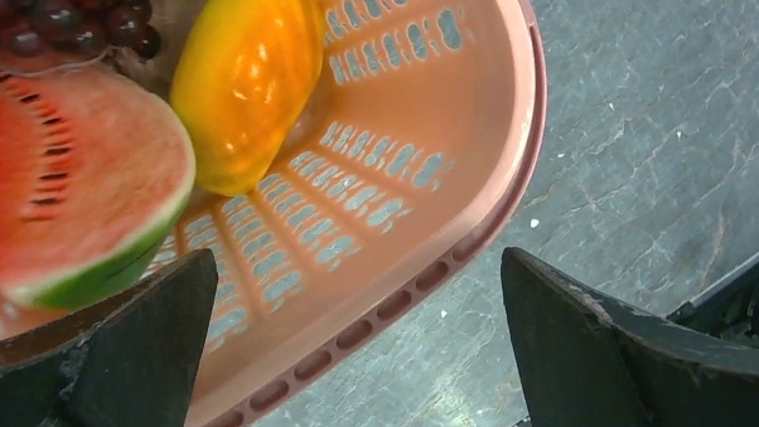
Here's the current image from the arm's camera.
tcp to the yellow mango @ (250, 62) along the approach axis, how far
10.6 centimeters.
gripper to the watermelon slice @ (85, 161): go left or go right?
Left.
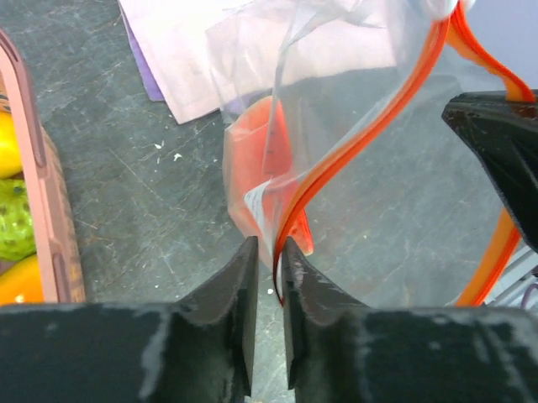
tcp to the bumpy green fruit @ (18, 243) along the approach axis, how far
6.9 centimeters.
gripper to the bumpy green fruit @ (18, 243): go left or go right?
Left.
